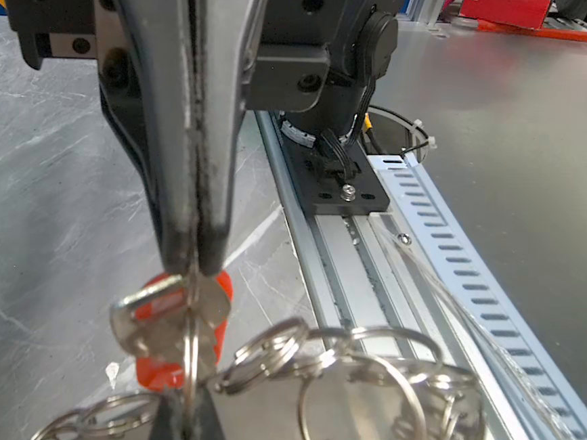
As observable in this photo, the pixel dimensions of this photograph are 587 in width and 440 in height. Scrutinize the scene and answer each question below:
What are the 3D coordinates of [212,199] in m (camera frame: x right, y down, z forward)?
(-0.014, -0.003, 0.075)

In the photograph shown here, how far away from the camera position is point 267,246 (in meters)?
0.334

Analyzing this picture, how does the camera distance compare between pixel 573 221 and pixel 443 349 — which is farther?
pixel 573 221

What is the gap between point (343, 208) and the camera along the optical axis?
37.4 centimetres

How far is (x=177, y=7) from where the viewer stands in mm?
82

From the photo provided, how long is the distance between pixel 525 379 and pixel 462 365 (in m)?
0.033

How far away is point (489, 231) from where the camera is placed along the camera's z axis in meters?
0.399

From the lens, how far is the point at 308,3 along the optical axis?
0.141m

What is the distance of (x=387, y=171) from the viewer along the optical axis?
42.8 centimetres

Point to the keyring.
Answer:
[363, 410]

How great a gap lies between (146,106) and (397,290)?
11.00 inches

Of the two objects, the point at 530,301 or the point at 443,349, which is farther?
the point at 530,301

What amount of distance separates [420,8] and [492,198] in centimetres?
38.1

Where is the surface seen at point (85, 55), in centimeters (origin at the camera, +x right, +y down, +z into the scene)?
(-6.7, -4.9, 13.1)

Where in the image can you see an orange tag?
(160, 375)

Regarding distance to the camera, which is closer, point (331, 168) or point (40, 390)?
point (40, 390)

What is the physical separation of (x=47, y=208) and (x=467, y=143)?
39.1cm

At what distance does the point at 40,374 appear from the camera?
0.231m

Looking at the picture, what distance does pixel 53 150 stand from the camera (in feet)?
1.145
